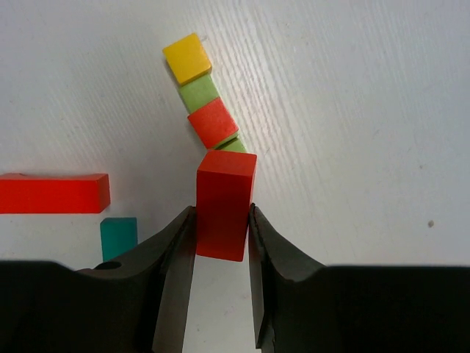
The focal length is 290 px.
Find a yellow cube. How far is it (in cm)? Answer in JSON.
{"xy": [186, 56], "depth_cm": 18.9}
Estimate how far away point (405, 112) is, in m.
0.233
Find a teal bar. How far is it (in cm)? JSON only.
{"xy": [118, 229], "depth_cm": 22.4}
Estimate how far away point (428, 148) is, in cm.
24.2
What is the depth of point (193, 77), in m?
0.194
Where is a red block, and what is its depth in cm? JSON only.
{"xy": [225, 173], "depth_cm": 12.4}
